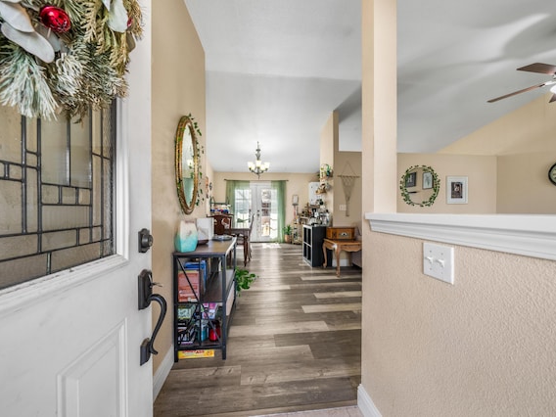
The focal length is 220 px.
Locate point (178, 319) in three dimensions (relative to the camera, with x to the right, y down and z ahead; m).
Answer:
(-0.73, 0.82, 1.65)

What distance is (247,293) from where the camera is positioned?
2882mm

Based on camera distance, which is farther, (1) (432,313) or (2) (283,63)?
(2) (283,63)

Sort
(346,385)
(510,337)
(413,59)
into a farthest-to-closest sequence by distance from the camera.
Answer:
(413,59) > (346,385) > (510,337)

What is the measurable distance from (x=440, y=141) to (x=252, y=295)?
5.27 m

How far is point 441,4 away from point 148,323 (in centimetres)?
315

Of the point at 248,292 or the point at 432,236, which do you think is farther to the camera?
the point at 248,292

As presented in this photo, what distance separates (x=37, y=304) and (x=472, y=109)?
576 cm

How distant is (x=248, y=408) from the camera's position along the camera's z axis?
1239 mm

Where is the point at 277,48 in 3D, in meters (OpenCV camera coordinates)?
(0.00, -1.81, 2.51)

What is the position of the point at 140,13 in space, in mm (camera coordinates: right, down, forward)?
(-331, -471, 539)

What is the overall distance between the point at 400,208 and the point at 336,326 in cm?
281

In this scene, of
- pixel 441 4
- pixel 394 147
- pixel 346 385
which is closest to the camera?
pixel 394 147

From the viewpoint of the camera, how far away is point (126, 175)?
629 millimetres

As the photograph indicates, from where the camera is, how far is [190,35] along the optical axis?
2049 mm

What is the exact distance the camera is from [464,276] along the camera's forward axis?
660mm

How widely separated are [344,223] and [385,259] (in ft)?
10.6

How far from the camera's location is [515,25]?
7.53ft

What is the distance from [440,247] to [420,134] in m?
5.09

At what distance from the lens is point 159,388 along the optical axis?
1344mm

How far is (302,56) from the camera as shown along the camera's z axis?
2.64m

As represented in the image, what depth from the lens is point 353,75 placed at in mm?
3006

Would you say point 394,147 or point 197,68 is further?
point 197,68
